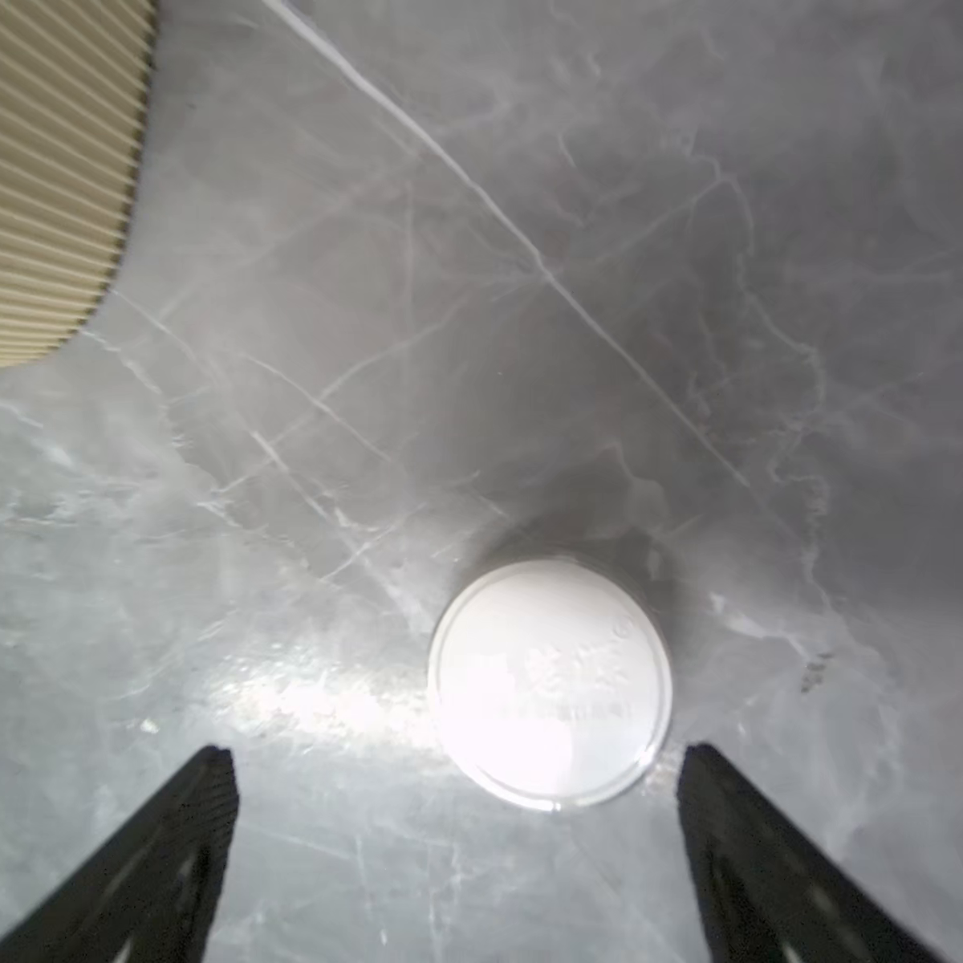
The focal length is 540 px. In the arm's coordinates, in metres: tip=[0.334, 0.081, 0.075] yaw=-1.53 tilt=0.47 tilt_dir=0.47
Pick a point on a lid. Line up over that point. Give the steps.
Lid: pixel (551, 684)
Spot straight below the gripper: (481, 668)
Offset right in the picture ≈ 0.019 m
Offset up in the picture ≈ -0.003 m
Picture right, in the arm's axes = (cos(yaw), sin(yaw)) = (cos(-1.53), sin(-1.53)) = (0.041, -0.999)
Picture up, in the arm's axes = (-sin(yaw), cos(yaw)) = (0.999, 0.041)
Move = offset right · picture right + offset up · picture up = 0.019 · (0.041, -0.999) + (-0.003) · (0.999, 0.041) = (-0.002, -0.019) m
Target = tip + move = (0.334, 0.081) + (-0.002, -0.019) = (0.332, 0.062) m
Distance to move = √((-0.002)² + (-0.019)²) = 0.019 m
Already lined up (within 0.02 m)? 0.019 < 0.02, so yes
